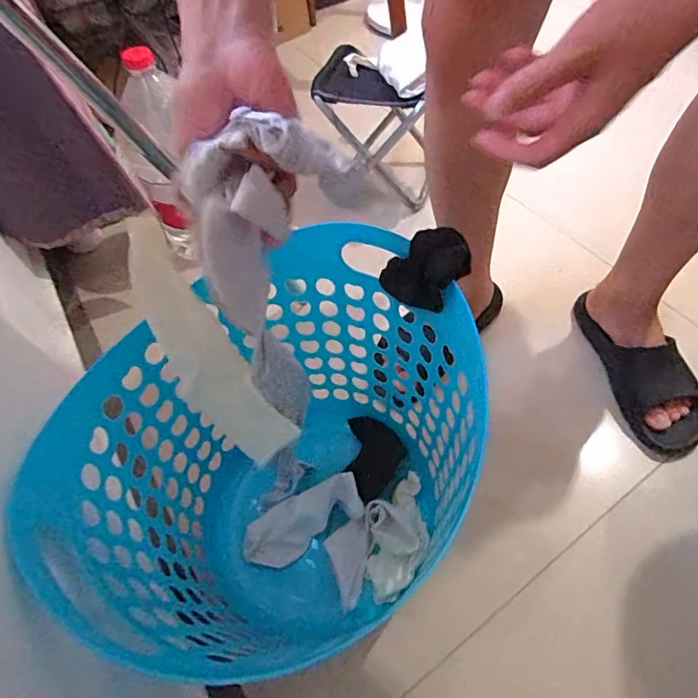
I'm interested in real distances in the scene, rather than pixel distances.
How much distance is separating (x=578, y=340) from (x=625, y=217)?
0.699ft

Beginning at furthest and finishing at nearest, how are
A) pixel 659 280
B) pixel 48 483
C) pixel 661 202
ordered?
1. pixel 659 280
2. pixel 661 202
3. pixel 48 483

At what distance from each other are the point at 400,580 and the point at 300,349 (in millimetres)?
293

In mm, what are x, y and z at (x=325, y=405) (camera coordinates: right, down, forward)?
(-30, 77, 683)

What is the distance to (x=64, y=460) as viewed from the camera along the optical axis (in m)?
0.406

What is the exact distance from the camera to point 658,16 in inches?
9.35

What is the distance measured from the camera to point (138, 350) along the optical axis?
484 mm

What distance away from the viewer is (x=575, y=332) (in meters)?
0.771

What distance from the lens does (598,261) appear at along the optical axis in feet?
2.562

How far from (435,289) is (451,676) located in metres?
0.412

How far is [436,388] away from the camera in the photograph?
20.48 inches

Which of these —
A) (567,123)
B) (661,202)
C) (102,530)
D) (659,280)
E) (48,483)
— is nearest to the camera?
(567,123)

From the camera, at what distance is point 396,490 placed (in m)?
0.632

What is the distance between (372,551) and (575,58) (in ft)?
1.784

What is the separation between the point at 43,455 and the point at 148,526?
0.148 meters

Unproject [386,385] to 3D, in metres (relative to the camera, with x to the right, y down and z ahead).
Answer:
(0.049, 0.046, 0.622)

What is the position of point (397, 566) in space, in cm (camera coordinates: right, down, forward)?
(5.8, 25.3, 58.0)

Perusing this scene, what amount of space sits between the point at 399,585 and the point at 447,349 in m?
0.293

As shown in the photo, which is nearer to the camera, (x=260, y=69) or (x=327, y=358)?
(x=260, y=69)

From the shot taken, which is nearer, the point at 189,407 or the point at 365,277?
the point at 365,277

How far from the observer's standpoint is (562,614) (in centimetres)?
54.7

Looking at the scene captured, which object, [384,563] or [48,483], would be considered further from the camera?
[384,563]

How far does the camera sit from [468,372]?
423 millimetres
